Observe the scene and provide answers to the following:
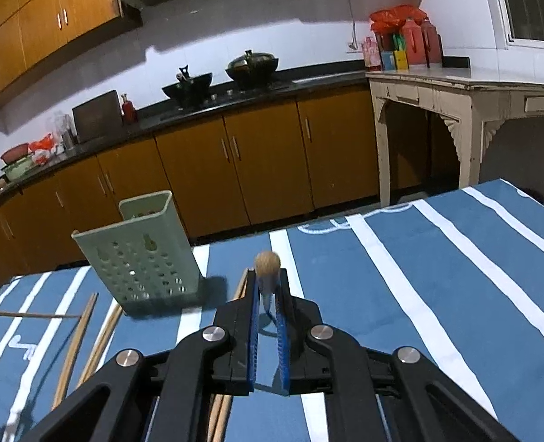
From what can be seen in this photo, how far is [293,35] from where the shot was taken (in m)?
1.625

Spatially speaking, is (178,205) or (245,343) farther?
(178,205)

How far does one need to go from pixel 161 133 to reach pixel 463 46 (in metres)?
1.939

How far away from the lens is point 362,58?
1.728 meters

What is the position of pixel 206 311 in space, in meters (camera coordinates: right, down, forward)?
(-0.084, 0.118, 0.343)

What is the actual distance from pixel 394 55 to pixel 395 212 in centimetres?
167.3

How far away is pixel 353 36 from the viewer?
1647 millimetres

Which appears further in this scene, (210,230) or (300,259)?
(210,230)

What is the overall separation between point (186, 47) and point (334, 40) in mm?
1046

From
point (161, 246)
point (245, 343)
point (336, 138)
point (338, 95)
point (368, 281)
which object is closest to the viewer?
point (245, 343)

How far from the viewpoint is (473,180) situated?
28.19 inches

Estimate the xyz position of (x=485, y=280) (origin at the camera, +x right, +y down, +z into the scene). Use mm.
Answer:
(271, 79, 275)

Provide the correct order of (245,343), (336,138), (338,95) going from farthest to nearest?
(336,138), (338,95), (245,343)

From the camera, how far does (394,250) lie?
37.4cm

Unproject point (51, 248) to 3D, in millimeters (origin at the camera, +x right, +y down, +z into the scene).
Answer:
(-1636, 228, 1608)

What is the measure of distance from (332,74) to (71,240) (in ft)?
7.167

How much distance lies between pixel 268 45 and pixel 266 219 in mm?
1192

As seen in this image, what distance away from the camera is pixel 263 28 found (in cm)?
158.5

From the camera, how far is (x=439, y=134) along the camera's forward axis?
4.825 feet

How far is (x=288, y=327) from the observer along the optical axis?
8.1 centimetres

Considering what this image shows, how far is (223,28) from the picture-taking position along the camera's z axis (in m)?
1.561

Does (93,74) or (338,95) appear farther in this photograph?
(93,74)

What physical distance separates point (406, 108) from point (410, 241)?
1320 mm
